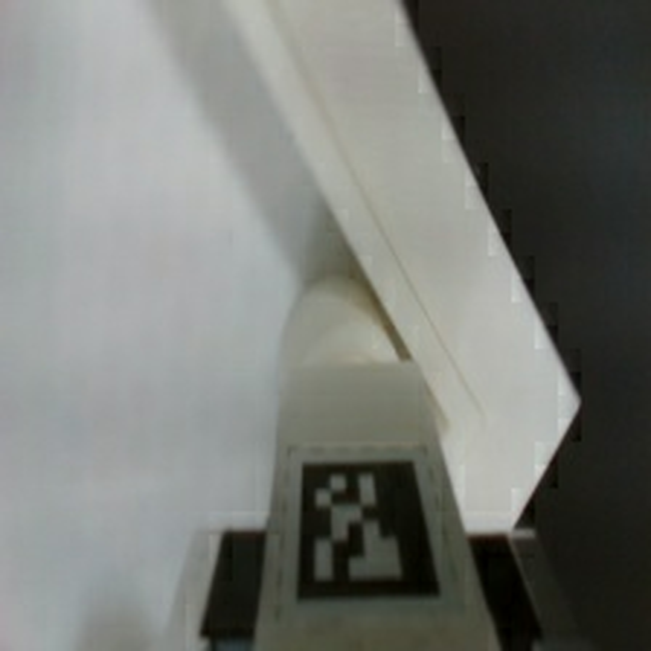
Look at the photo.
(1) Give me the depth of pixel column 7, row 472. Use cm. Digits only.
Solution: 13.1
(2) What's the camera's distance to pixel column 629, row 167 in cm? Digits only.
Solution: 14.7
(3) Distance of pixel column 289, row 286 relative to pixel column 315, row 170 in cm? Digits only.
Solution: 3.3
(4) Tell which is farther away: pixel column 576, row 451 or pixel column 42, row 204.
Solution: pixel column 576, row 451
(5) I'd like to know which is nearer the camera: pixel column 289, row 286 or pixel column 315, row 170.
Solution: pixel column 315, row 170
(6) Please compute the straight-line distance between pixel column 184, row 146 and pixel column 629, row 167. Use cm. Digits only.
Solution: 13.7
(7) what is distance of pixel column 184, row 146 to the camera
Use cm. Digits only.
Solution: 12.3
